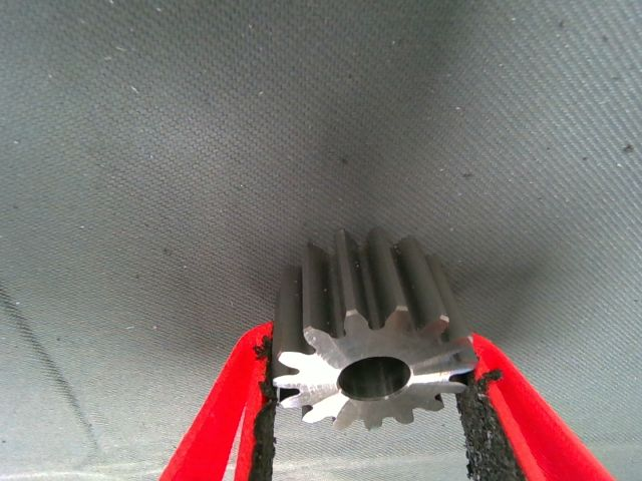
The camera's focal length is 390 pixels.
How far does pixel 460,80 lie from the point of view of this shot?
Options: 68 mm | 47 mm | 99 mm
68 mm
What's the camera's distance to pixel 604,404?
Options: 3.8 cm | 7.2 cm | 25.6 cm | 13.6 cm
13.6 cm
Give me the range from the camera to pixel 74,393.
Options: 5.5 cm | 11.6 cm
11.6 cm
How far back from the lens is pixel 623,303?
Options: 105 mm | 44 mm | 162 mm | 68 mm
105 mm
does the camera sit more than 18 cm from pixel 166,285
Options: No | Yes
No
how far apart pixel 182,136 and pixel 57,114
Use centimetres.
2.1 cm.
